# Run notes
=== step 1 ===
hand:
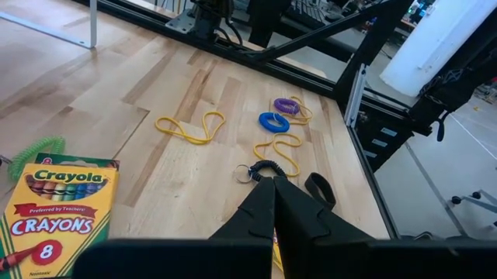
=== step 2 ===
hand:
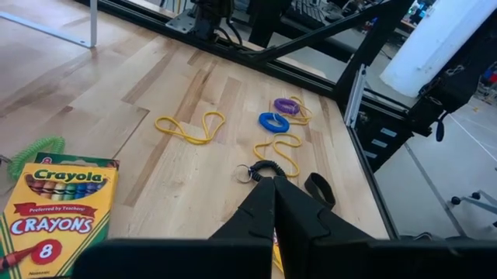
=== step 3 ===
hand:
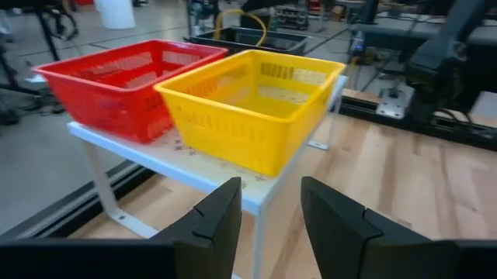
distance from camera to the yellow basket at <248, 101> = 30 cm.
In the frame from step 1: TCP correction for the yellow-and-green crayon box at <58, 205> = 17 cm left, 6 cm down.
